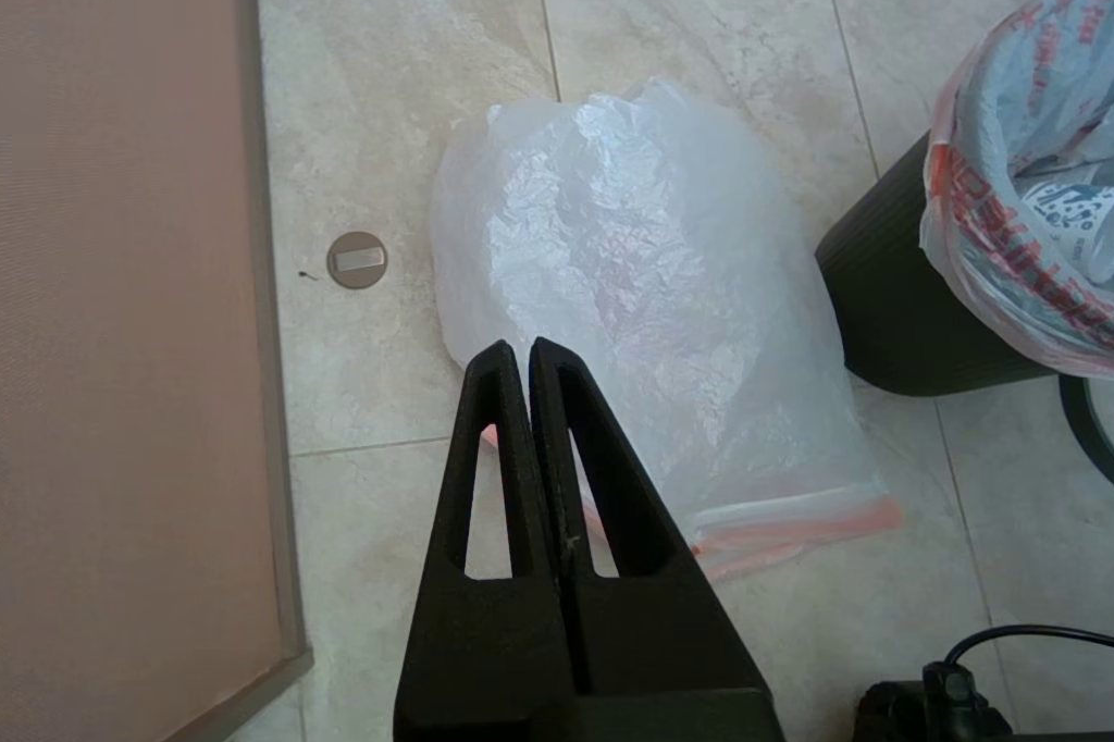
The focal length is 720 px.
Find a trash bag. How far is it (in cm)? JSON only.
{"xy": [621, 246], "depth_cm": 53.9}
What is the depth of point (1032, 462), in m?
0.65
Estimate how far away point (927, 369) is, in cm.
57.6
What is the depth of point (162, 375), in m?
0.42
